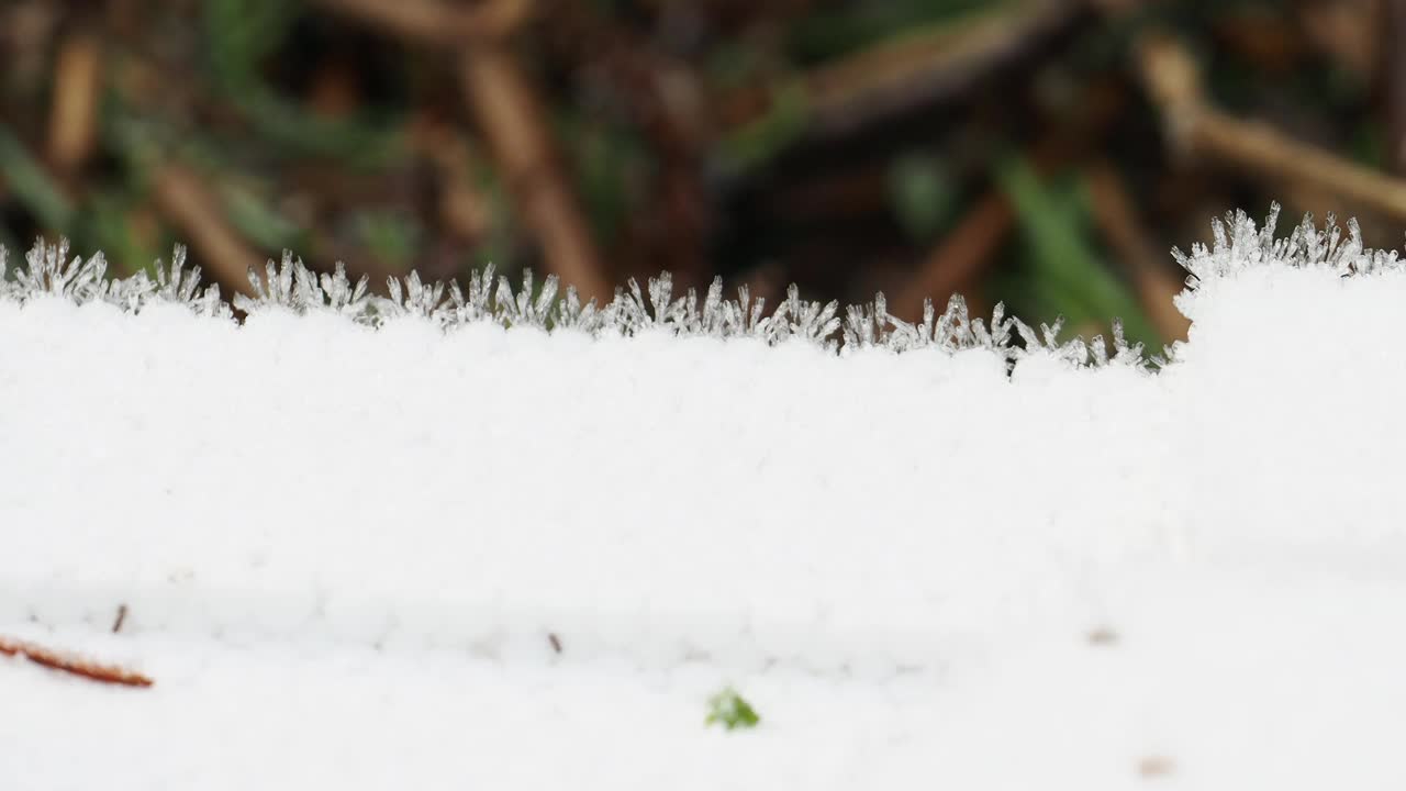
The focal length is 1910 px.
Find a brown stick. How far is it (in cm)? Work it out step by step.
Position in the image: (531, 165)
Edges: (477, 46), (598, 297)
Span in pixels = √((598 - 477)² + (297 - 46)²) = 279 px
True span ≈ 2.4 cm
Distance = focal length × true span / span in pixels = 1910 × 2.4 / 279 = 16.4 cm
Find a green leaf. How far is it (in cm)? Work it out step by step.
Position in the image: (1069, 255)
Edges: (1004, 162), (1150, 348)
Span in pixels = √((1150 - 1004)² + (348 - 162)²) = 236 px
True span ≈ 2.0 cm
Distance = focal length × true span / span in pixels = 1910 × 2.0 / 236 = 16.2 cm
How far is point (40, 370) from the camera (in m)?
0.105
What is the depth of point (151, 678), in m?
0.101
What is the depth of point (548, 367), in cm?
10.4
